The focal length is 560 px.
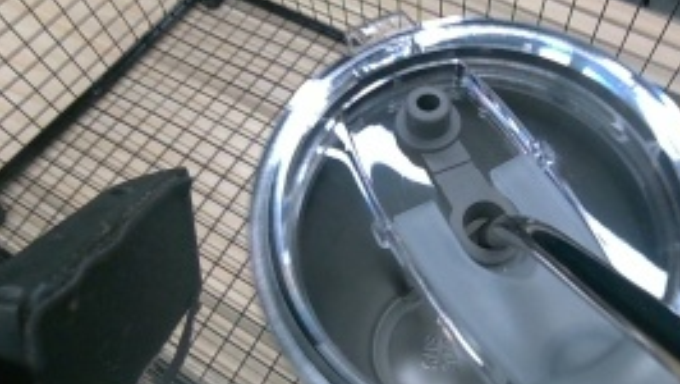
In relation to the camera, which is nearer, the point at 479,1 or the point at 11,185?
the point at 11,185

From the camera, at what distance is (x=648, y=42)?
32.0 centimetres

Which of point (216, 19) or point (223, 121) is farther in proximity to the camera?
point (216, 19)

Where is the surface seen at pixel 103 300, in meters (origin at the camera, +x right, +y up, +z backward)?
(-0.026, -0.012, -0.066)

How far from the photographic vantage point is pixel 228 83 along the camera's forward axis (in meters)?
0.343

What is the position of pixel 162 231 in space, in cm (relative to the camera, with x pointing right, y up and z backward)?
(-2.3, -0.5, -7.9)

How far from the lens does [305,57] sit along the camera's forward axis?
342 mm

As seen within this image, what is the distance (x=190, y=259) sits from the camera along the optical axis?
0.284 feet

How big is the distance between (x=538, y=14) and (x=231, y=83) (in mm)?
199

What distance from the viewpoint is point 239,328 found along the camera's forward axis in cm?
27.2

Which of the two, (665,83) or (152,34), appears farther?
(152,34)

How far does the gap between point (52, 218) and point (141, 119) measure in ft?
0.229

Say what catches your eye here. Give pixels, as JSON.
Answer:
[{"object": "steel tumbler", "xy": [489, 226]}, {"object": "dark straw", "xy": [665, 341]}]

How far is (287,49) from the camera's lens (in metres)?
0.347

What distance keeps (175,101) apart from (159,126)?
19mm

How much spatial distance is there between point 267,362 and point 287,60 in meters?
0.176

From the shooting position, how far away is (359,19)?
35.5 centimetres

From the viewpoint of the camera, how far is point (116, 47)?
36.5 centimetres
